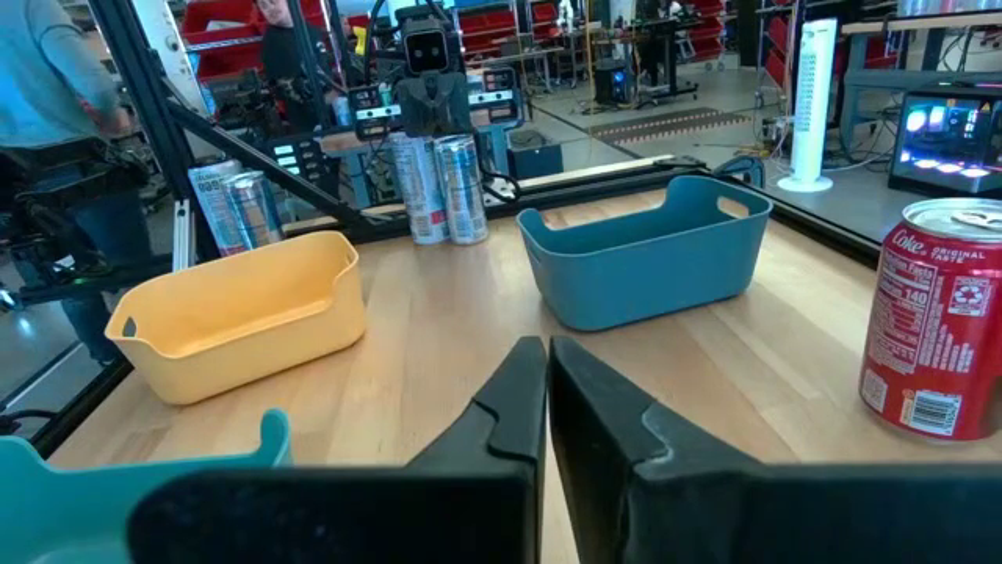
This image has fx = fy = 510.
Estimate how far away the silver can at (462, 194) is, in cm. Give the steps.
Physical size ≈ 12.6 cm
Opposite edges: (453, 137), (470, 244)
Size in the image = √((470 − 453)² + (244 − 137)²) = 108 px
Depth = focal length × physical size / size in the image = 510 × 12.6 / 108 = 59.5 cm
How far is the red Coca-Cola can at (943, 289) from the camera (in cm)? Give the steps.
Physical size ≈ 12.5 cm
Opposite edges: (922, 435), (956, 199)
Size in the image = √((956 − 922)² + (435 − 199)²) = 238 px
Depth = focal length × physical size / size in the image = 510 × 12.5 / 238 = 26.8 cm
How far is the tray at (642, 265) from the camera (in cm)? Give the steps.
Physical size ≈ 18.7 cm
Opposite edges: (534, 276), (765, 224)
Size in the image = √((765 − 534)² + (276 − 224)²) = 237 px
Depth = focal length × physical size / size in the image = 510 × 18.7 / 237 = 40.2 cm
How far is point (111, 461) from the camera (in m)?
0.366
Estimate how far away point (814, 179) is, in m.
2.797
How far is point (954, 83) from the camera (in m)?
2.429
